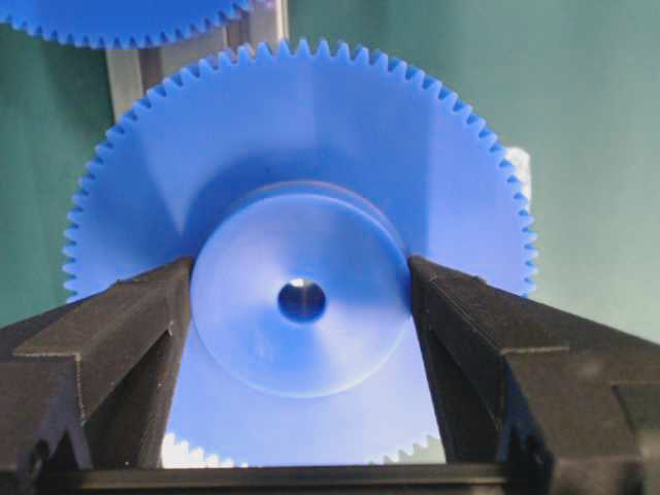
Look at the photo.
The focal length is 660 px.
Range to the spot at pixel column 409, row 53? Approximately 25.3 centimeters.
More than 10 centimeters between the camera and the spot at pixel column 243, row 114? Yep.
How far back from the lens is the spot at pixel column 146, row 406? Depth: 13.7 centimeters.
Next, the distance between the spot at pixel column 409, row 53 and the spot at pixel column 243, row 114. Estimated: 11.3 centimeters.
Determine whether the spot at pixel column 76, row 172 is located at a distance greater than 50 centimeters from the camera. Nope.
Along the viewing direction, how far away is the spot at pixel column 642, row 254? Roughly 27.5 centimeters.
From the camera, how far is the spot at pixel column 293, row 342? 16.3 centimeters.
